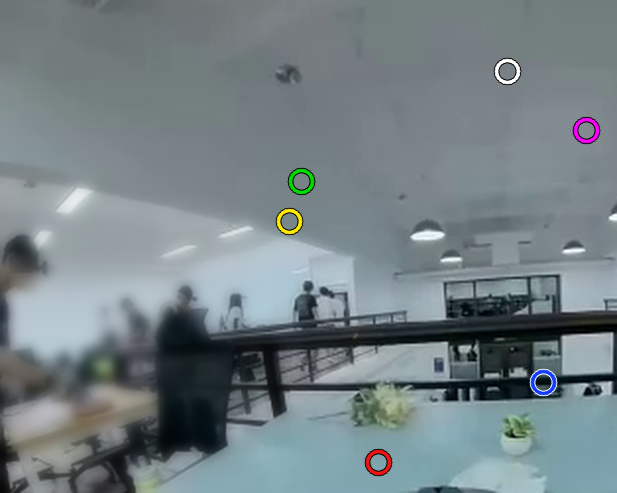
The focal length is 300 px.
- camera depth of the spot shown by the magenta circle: 2.79 m
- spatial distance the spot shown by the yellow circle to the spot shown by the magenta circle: 4.03 m
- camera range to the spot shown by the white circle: 2.56 m
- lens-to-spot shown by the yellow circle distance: 4.02 m
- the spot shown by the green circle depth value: 4.04 m
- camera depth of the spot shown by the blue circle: 0.69 m
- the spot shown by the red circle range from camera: 0.48 m
